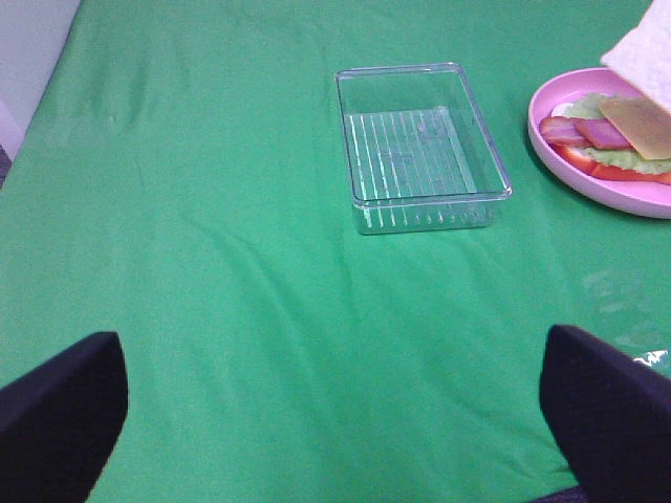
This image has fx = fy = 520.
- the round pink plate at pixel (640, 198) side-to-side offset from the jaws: Right by 267 millimetres
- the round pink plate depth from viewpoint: 448 millimetres
